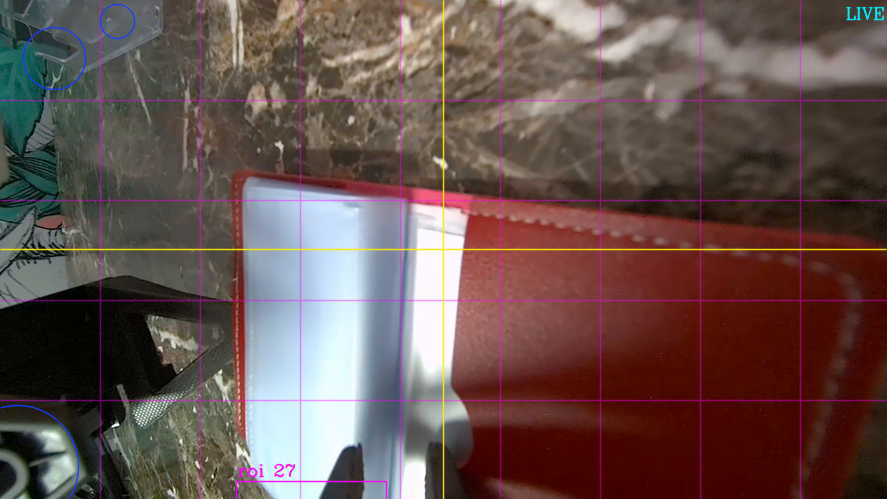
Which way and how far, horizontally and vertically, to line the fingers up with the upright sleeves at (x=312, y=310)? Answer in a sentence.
In its own frame, the gripper should go toward the upright sleeves at (x=312, y=310) by 22mm left and 28mm up.
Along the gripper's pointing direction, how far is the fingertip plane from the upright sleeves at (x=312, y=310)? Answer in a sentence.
Along where the gripper points, the separation between its tips and the upright sleeves at (x=312, y=310) is 22mm.
